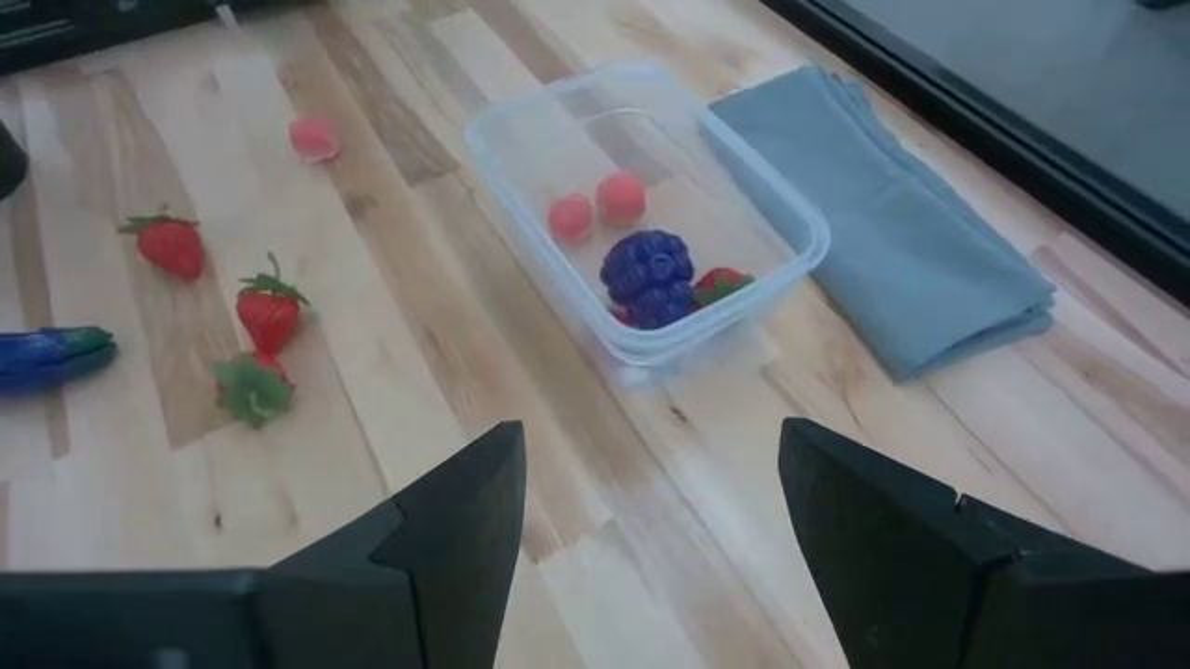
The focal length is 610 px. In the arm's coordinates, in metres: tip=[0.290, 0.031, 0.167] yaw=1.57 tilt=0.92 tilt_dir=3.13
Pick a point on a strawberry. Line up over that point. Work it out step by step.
Strawberry: at (270, 300)
Going straight down, the gripper lands at: (617, 602)
Offset right in the image: about -0.187 m
Offset up in the image: about 0.148 m
Image right, in the arm's axes = (cos(yaw), sin(yaw)) = (cos(1.57), sin(1.57)) = (0.001, 1.000)
Image up, in the arm's axes = (-sin(yaw), cos(yaw)) = (-1.000, 0.001)
Move = offset right * image right + offset up * image up = -0.187 * (0.001, 1.000) + 0.148 * (-1.000, 0.001) = (-0.148, -0.187) m
Target = tip + move = (0.290, 0.031) + (-0.148, -0.187) = (0.142, -0.156) m
Distance to move = sqrt((-0.148)^2 + (-0.187)^2) = 0.238 m
Lined up before moving (within 0.02 m)? 0.238 >= 0.02, so no
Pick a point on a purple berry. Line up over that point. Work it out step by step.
Purple berry: at (646, 272)
Going straight down, the gripper lands at: (617, 602)
Offset right in the image: about 0.015 m
Offset up in the image: about 0.152 m
Image right, in the arm's axes = (cos(yaw), sin(yaw)) = (cos(1.57), sin(1.57)) = (0.001, 1.000)
Image up, in the arm's axes = (-sin(yaw), cos(yaw)) = (-1.000, 0.001)
Move = offset right * image right + offset up * image up = 0.015 * (0.001, 1.000) + 0.152 * (-1.000, 0.001) = (-0.152, 0.015) m
Target = tip + move = (0.290, 0.031) + (-0.152, 0.015) = (0.138, 0.046) m
Distance to move = sqrt((-0.152)^2 + 0.015^2) = 0.153 m
Lined up before moving (within 0.02 m)? 0.153 >= 0.02, so no
